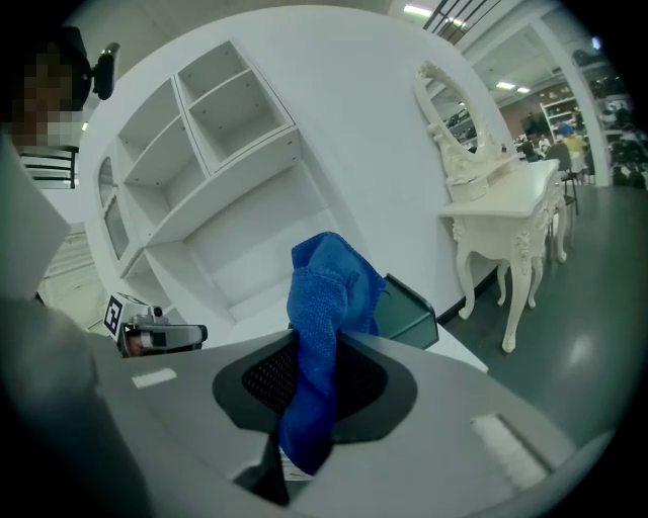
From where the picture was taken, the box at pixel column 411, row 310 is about 20.5 centimeters away.
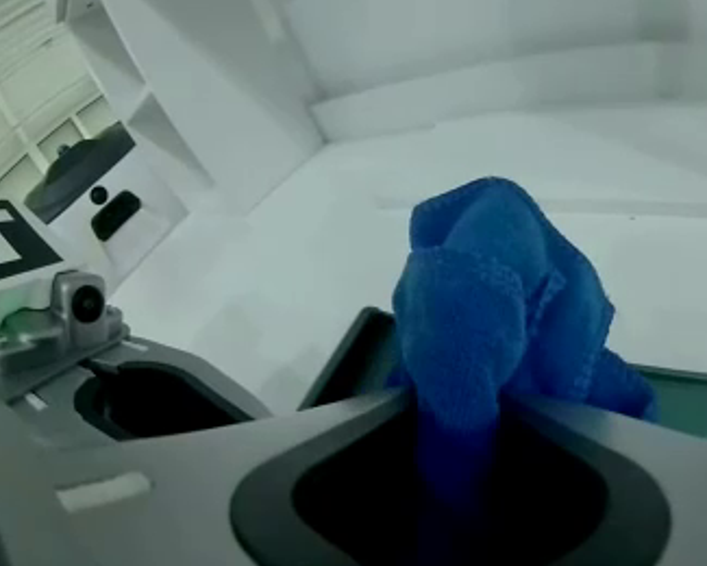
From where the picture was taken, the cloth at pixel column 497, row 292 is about 9.0 centimeters away.
